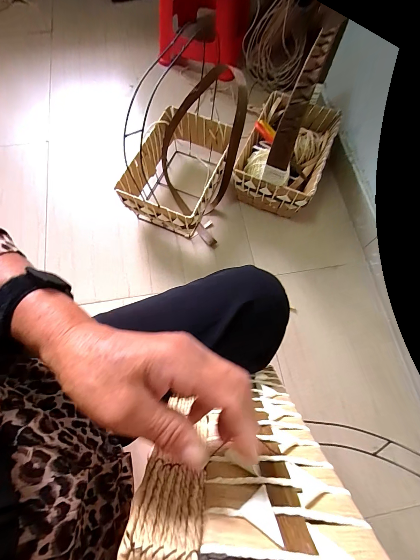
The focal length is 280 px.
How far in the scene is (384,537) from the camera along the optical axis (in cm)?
62.1

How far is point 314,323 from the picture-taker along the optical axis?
30.51 inches

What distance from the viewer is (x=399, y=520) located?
2.071 feet

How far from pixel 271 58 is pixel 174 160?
571 mm

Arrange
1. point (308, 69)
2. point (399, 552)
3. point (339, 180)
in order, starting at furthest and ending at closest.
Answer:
1. point (339, 180)
2. point (399, 552)
3. point (308, 69)

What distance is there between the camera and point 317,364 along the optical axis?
2.436ft

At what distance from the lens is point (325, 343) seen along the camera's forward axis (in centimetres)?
76.4

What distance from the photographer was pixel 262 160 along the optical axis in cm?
77.3

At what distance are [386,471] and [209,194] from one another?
2.651 feet

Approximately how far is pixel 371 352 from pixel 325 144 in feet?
2.063

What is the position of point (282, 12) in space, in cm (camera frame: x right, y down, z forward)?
(24.5, -90.6, 93.3)

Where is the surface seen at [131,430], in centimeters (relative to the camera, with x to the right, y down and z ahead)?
(-4.5, 8.6, 15.6)

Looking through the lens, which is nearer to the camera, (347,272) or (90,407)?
(90,407)

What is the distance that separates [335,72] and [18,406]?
3.637 feet

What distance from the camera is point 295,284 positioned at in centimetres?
81.0

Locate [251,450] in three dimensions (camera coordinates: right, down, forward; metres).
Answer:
(0.025, 0.103, 0.166)

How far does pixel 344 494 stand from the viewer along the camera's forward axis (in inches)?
7.48

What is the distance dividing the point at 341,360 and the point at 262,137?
2.241 feet

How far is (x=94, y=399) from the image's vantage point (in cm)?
15.8

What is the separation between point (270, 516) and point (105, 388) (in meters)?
0.129

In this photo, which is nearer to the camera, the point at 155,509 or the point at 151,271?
the point at 155,509

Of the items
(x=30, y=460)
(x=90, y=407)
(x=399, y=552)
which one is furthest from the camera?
(x=399, y=552)

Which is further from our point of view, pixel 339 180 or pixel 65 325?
pixel 339 180
